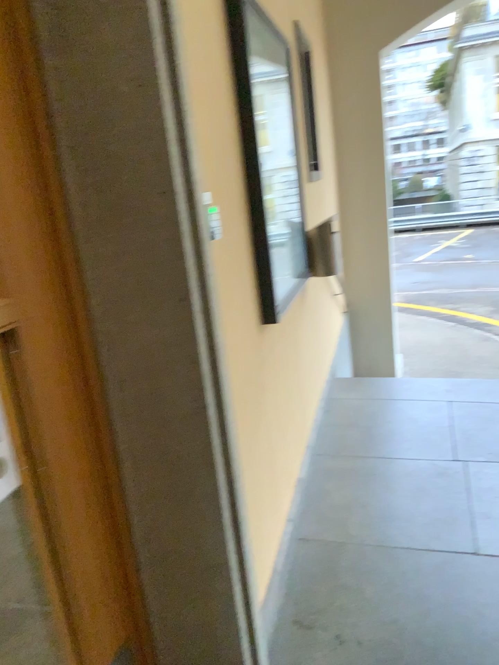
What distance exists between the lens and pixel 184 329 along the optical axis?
1246mm

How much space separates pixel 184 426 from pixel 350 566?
41.9 inches

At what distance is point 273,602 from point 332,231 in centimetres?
191

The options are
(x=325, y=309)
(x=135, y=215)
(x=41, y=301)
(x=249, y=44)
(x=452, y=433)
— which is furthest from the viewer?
(x=325, y=309)

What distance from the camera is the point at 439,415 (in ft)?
10.2

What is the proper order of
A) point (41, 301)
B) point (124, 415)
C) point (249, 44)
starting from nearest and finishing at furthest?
point (41, 301)
point (124, 415)
point (249, 44)

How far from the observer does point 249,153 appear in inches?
71.5

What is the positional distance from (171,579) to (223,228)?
95 cm

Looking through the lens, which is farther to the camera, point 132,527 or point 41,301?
point 132,527

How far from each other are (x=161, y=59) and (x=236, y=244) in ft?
2.11

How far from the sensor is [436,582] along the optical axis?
6.16 feet

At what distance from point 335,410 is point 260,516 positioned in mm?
1595

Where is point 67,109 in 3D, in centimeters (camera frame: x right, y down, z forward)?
(-37, -44, 113)

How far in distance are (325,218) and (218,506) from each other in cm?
197

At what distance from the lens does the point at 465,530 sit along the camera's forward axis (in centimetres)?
212

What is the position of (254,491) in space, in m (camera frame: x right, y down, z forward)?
(0.02, 0.52, 1.73)

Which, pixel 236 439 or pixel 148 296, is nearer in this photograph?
pixel 148 296

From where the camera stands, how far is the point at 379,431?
2998mm

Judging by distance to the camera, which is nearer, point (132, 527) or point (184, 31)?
point (184, 31)

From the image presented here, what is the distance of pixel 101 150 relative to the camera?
1.15 metres

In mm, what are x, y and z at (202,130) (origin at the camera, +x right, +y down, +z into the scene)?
(-109, -469, 1328)

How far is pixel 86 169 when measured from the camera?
1.16 meters

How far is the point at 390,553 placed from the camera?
80.3 inches
